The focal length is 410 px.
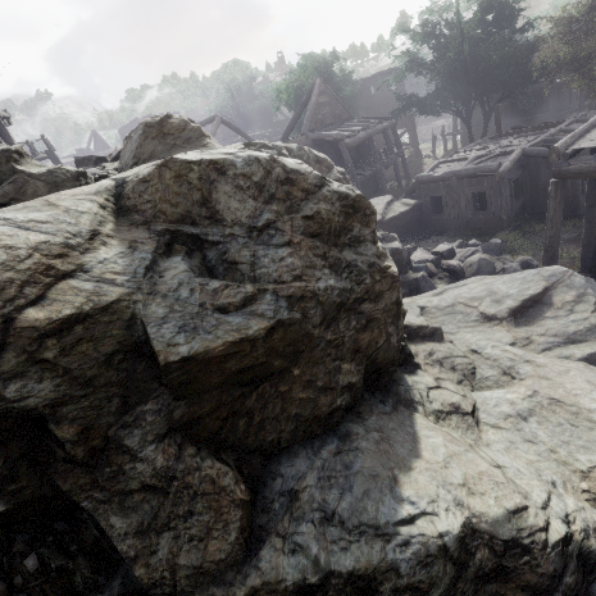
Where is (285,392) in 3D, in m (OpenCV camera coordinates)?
(-0.13, 1.09, 4.66)

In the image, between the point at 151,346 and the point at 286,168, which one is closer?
the point at 151,346

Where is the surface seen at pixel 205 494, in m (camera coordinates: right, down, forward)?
(-0.83, 1.80, 3.77)

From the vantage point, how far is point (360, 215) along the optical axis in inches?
221

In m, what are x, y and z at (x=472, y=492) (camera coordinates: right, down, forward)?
(1.85, 2.06, 4.08)

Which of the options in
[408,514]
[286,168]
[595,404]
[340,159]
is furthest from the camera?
[340,159]

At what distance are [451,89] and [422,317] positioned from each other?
3053 centimetres

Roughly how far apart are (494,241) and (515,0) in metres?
25.4

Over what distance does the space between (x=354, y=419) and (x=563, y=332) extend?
6224 millimetres

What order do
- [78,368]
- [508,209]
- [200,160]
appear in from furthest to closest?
[508,209] → [200,160] → [78,368]

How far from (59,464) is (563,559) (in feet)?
16.1

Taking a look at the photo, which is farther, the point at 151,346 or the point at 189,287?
the point at 189,287

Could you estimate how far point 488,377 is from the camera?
755 centimetres

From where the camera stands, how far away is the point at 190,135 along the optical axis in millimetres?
6064

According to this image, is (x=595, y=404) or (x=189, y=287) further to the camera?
(x=595, y=404)

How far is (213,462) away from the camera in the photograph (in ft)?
13.0

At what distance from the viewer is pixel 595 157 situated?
1023cm

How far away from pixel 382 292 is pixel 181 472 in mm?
3363

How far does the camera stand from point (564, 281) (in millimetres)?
9760

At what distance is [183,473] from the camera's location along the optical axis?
379 centimetres

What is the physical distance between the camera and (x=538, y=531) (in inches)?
152

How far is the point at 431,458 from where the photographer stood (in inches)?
179

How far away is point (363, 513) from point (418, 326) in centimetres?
525
